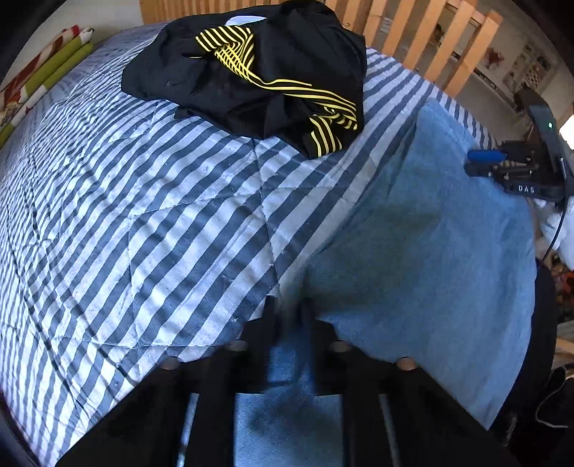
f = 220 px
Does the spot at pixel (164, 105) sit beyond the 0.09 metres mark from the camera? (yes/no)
Yes.

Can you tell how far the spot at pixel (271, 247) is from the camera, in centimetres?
About 14.4 centimetres.

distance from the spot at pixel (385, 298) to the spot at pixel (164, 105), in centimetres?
About 27.7 centimetres.

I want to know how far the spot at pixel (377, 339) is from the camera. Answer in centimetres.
About 12.3 centimetres.

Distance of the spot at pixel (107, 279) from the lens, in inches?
About 4.9 inches.

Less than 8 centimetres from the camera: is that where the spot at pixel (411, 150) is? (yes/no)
No.

